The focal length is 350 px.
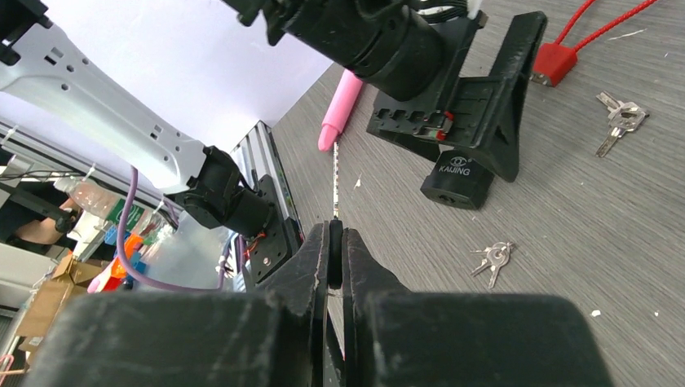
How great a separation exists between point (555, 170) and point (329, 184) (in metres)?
0.278

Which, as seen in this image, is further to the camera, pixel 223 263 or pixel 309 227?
pixel 223 263

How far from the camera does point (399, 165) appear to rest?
0.409 m

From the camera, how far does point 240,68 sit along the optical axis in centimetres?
69.9

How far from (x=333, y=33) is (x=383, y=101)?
0.088m

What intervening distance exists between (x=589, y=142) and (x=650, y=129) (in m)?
0.037

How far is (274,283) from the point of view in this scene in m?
0.085

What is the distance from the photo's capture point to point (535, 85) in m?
0.336

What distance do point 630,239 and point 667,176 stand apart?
50 millimetres

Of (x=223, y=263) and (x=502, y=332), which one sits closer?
(x=502, y=332)

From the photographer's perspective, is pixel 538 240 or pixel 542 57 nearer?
pixel 538 240

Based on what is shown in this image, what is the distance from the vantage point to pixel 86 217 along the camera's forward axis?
1.227 m

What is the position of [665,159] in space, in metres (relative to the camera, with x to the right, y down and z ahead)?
(0.219, -0.023, 0.236)

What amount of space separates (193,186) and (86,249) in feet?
3.640

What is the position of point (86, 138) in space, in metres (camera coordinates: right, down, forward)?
(-0.496, -0.107, 0.676)

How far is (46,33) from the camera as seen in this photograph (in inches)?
11.91

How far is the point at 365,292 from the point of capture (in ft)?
0.259

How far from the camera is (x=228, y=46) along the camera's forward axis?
2.193 feet

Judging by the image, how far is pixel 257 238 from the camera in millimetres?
512

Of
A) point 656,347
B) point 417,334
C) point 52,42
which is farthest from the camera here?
point 52,42

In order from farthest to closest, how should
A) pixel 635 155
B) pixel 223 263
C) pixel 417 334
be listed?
1. pixel 223 263
2. pixel 635 155
3. pixel 417 334

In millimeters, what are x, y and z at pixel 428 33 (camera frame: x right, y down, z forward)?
(58, -107, 235)

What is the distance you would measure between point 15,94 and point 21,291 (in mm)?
4319
